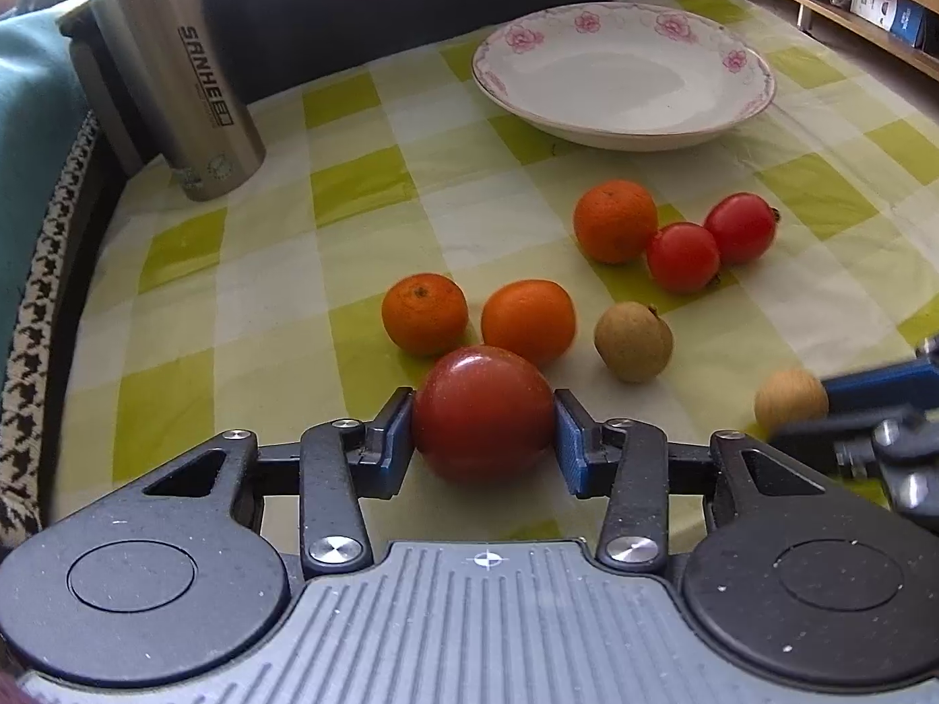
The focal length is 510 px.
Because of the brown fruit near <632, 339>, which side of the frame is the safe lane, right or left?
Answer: Left
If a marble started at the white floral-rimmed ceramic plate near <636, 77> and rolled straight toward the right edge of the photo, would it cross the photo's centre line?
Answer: No
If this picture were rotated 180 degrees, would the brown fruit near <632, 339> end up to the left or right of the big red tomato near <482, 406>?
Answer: Left
